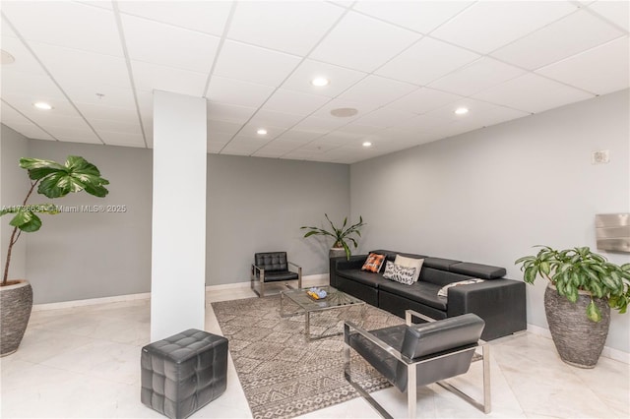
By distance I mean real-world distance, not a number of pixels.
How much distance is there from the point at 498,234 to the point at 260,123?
3696mm

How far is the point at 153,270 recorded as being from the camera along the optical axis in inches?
117

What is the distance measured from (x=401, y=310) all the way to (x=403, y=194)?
2.42 metres

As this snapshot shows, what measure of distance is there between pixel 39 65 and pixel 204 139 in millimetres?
1390

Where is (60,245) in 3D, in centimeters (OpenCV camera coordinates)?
(-424, 60, 502)

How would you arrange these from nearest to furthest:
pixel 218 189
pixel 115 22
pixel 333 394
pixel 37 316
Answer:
1. pixel 115 22
2. pixel 333 394
3. pixel 37 316
4. pixel 218 189

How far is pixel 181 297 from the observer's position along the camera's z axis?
3066 mm

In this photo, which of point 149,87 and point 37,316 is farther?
point 37,316

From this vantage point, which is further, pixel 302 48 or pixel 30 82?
pixel 30 82

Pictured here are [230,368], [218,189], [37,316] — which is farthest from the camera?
[218,189]

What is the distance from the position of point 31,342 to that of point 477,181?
627cm

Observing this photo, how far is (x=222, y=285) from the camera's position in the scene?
6152 millimetres

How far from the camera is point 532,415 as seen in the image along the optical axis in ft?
7.52

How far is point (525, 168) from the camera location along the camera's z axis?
397cm

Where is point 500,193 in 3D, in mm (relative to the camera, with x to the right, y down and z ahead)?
(2614, -229, 4242)

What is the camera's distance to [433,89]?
3.05 m

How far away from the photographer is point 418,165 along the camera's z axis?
5.57 m

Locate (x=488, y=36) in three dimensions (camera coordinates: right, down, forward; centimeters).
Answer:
(124, -124, 216)

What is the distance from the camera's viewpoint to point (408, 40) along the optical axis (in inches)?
86.6

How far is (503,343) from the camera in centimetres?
357

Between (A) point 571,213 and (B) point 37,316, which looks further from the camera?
(B) point 37,316

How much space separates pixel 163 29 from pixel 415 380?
9.67ft

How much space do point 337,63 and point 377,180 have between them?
14.1ft
